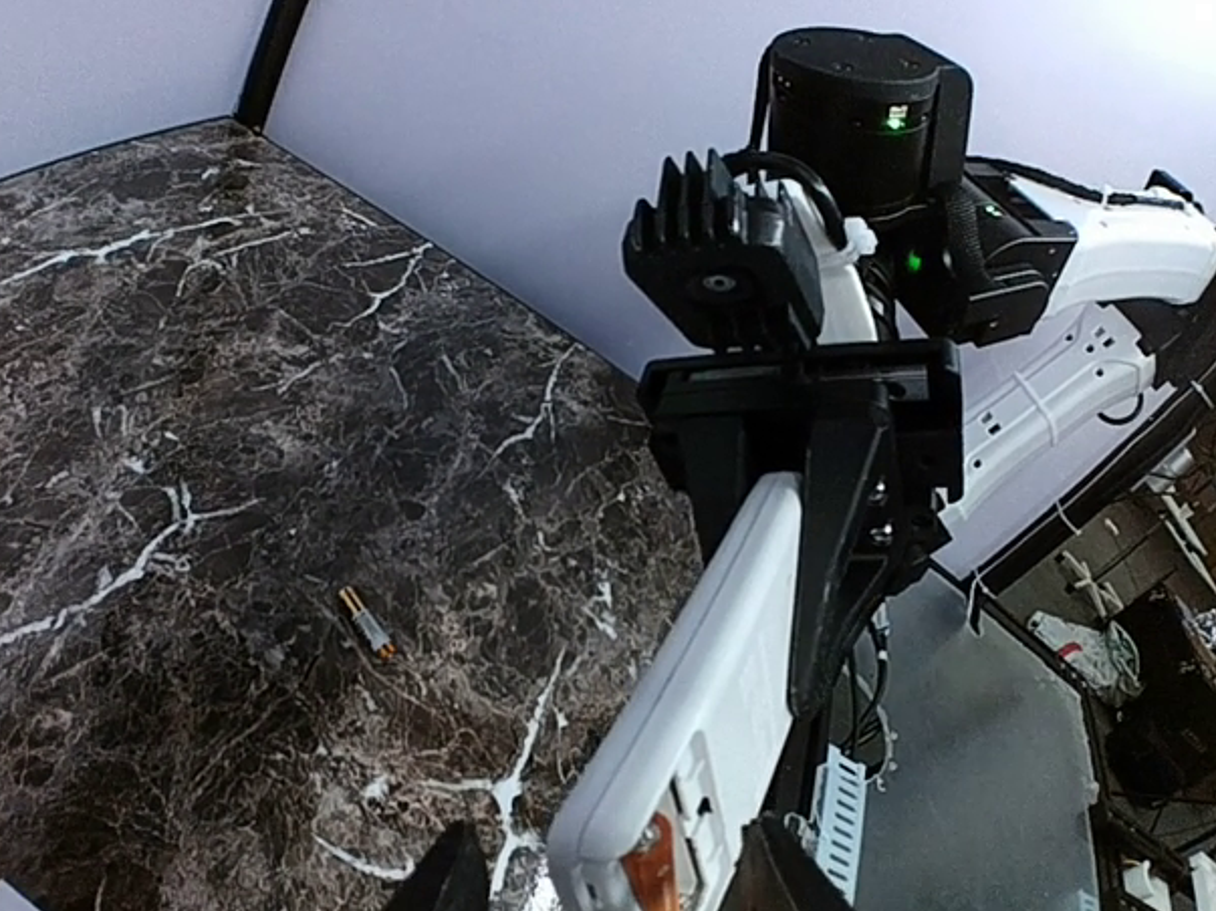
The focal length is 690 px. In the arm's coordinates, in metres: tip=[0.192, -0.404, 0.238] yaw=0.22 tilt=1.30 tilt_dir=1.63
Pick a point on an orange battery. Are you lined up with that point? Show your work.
Orange battery: at (656, 897)
Going straight down, the gripper lands at: (609, 851)
Gap right in the picture ≈ 0.017 m
Gap up in the picture ≈ -0.003 m
Picture right, in the arm's axes = (cos(yaw), sin(yaw)) = (cos(0.22), sin(0.22)) = (0.976, 0.218)
Picture up, in the arm's axes = (-sin(yaw), cos(yaw)) = (-0.218, 0.976)
Move = gap right × picture right + gap up × picture up = 0.017 × (0.976, 0.218) + (-0.003) × (-0.218, 0.976) = (0.017, 0.001) m
Target = tip + move = (0.192, -0.404) + (0.017, 0.001) = (0.209, -0.403) m
Distance to move = √(0.017² + 0.001²) = 0.017 m
Lined up (within 0.02 m)? 0.017 < 0.02, so yes
